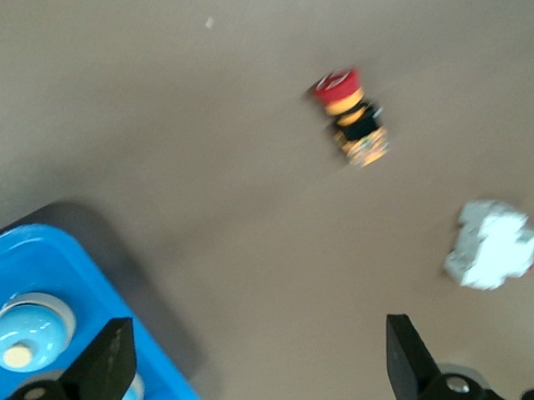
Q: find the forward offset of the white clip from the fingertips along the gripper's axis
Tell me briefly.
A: Something like 9.4 in.
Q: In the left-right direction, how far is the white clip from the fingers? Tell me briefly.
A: I'd say 8.3 in to the right.
